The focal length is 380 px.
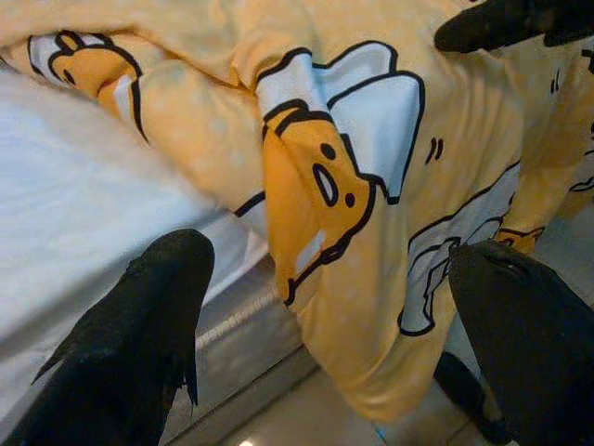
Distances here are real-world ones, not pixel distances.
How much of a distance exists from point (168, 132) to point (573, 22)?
277mm

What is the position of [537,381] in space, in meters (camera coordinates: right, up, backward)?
(0.042, -0.027, -0.067)

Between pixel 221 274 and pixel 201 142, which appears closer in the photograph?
pixel 201 142

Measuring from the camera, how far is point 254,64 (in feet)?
0.92

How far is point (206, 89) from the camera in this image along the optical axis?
28.8 cm

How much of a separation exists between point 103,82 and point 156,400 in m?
0.28

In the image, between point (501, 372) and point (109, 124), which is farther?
point (109, 124)

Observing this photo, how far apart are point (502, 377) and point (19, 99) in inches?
16.97

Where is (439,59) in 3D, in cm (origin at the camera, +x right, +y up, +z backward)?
(11.7, 14.0, -31.7)

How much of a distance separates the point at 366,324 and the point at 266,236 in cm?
12.5

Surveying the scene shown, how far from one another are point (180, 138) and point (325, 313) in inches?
7.19

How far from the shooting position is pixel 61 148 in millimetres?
322

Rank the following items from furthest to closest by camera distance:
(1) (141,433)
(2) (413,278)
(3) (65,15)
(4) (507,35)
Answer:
(2) (413,278), (3) (65,15), (4) (507,35), (1) (141,433)

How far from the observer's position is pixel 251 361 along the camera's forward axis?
445 mm

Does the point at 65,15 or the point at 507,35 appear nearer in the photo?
the point at 507,35

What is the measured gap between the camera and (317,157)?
262 millimetres

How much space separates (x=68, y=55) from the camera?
294 mm

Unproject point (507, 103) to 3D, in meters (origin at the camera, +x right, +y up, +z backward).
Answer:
(0.191, 0.113, -0.349)

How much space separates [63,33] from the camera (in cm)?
30.0

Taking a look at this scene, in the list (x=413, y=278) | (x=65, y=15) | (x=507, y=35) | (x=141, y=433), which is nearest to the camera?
(x=141, y=433)

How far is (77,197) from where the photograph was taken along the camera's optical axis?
0.30 metres

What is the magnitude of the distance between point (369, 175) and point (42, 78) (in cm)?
30.1

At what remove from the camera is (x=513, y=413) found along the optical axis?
7.1cm
